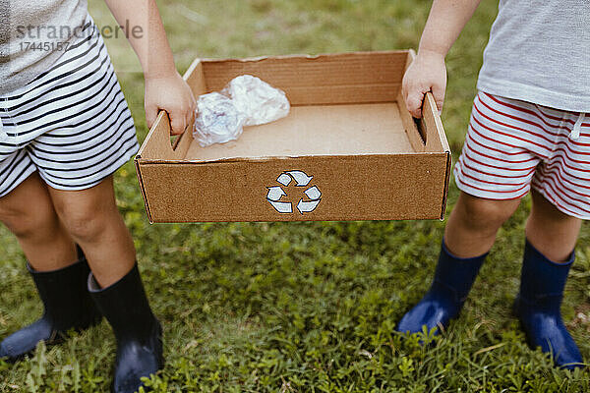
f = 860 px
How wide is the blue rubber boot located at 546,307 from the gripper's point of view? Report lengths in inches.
approx. 2.9 in

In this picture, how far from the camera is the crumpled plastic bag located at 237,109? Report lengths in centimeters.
approx. 128.7 cm

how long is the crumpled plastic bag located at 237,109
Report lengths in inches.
approx. 5.7 in

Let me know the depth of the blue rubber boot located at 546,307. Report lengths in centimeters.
approx. 140.0 cm

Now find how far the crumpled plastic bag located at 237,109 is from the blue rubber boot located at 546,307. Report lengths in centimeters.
approx. 59.7 cm

